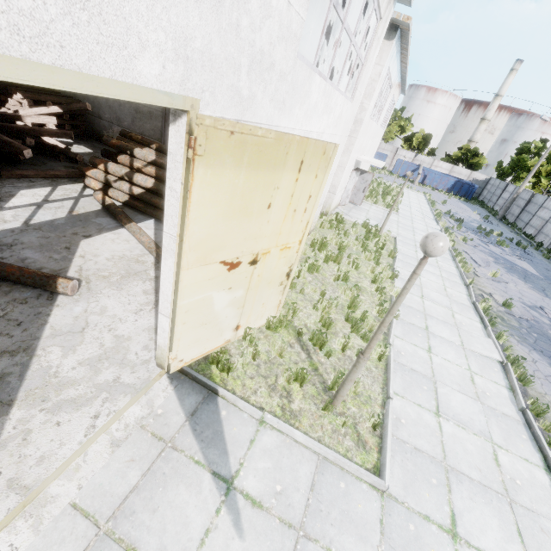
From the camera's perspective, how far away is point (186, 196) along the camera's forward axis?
3.11 meters

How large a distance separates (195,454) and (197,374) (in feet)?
3.93

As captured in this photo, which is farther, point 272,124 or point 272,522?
point 272,124

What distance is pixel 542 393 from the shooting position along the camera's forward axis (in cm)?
695

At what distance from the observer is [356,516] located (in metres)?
3.68

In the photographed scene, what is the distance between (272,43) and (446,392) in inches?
281

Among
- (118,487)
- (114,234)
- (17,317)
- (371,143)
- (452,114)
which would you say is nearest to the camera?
(118,487)

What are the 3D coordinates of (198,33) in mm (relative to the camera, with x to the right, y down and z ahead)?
(-666, -2094, 2381)

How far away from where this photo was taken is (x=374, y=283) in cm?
957

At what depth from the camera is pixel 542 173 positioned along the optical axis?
31.2 meters

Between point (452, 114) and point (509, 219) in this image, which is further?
point (452, 114)

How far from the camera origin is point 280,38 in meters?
3.55

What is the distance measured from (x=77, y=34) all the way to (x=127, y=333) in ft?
14.7

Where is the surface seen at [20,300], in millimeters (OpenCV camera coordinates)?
(-4658, 448, 5027)

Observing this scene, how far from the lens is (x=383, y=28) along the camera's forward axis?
844 centimetres

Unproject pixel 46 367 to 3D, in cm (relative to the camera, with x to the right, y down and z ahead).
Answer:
(-345, 138, 414)

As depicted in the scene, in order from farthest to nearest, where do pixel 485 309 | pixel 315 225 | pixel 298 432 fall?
pixel 315 225, pixel 485 309, pixel 298 432

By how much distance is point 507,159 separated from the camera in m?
65.1

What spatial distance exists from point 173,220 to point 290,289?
5026 mm

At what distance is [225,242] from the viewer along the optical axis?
3.84 m

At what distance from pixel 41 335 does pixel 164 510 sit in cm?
339

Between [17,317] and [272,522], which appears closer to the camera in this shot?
[272,522]

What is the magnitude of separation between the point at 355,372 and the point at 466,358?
4757mm
